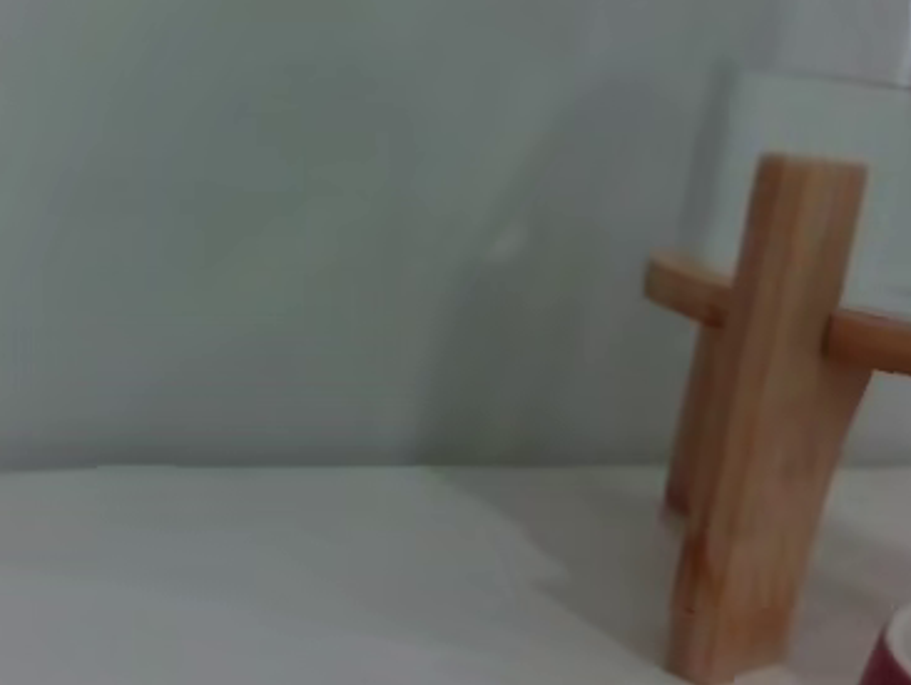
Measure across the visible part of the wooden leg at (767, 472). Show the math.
Actual span ~ 14.1 cm
Endpoints: (722, 681), (835, 162)
Apparent span = sqrt((835 - 722)**2 + (681 - 162)**2) = 531 px
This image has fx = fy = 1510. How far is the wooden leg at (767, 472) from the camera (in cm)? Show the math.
Distance from the camera = focal length * actual span / apparent span = 1510 * 14.1 / 531 = 40.1 cm
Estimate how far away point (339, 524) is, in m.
0.49
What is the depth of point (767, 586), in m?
0.41
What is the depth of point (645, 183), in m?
0.59
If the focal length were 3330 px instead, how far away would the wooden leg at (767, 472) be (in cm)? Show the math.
Distance from the camera = focal length * actual span / apparent span = 3330 * 14.1 / 531 = 88.4 cm
